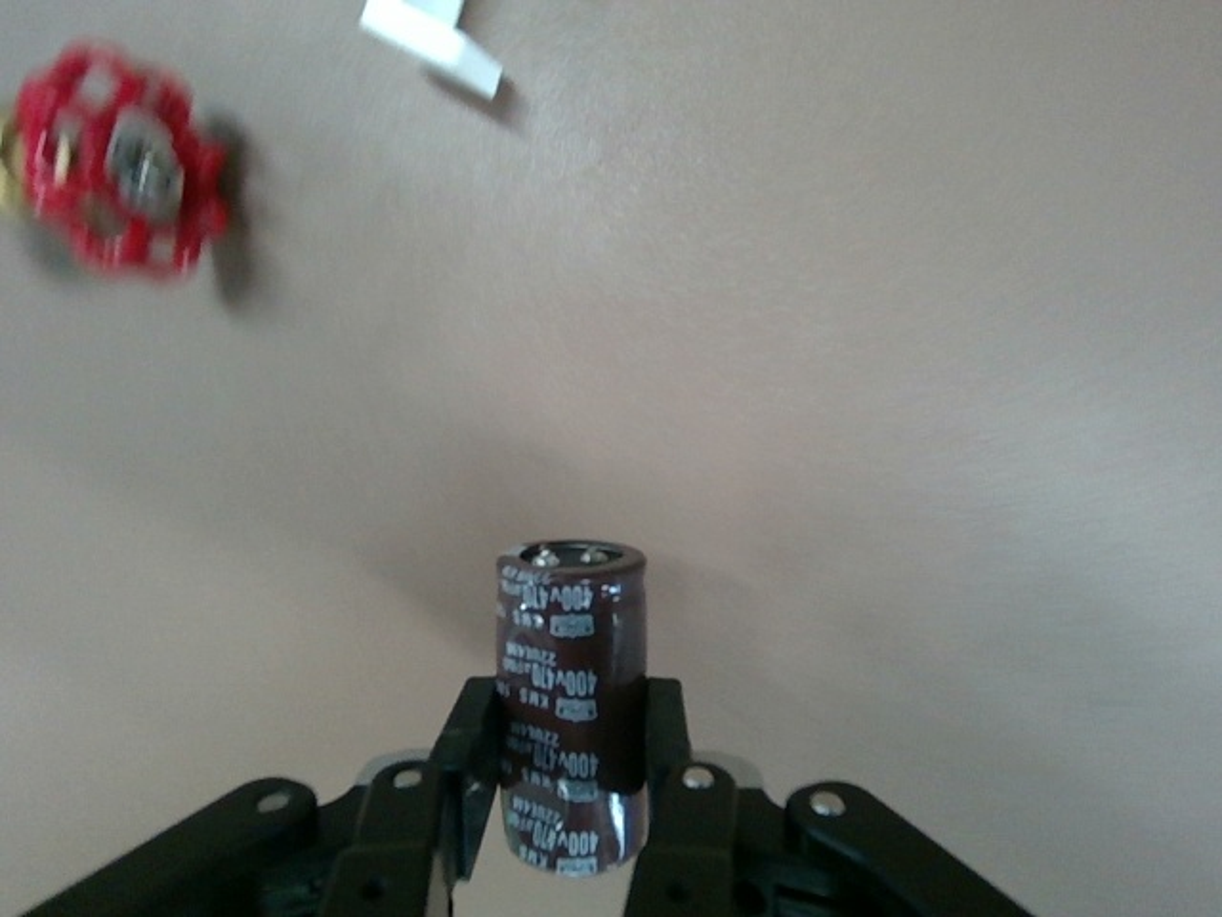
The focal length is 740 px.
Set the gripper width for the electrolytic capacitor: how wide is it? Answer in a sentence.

Measured across, the electrolytic capacitor comes to 2.8 cm.

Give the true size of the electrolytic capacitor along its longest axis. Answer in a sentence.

The length of the electrolytic capacitor is about 6.6 cm.

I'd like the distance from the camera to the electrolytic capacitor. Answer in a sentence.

The electrolytic capacitor has a depth from the camera of 14.1 cm.

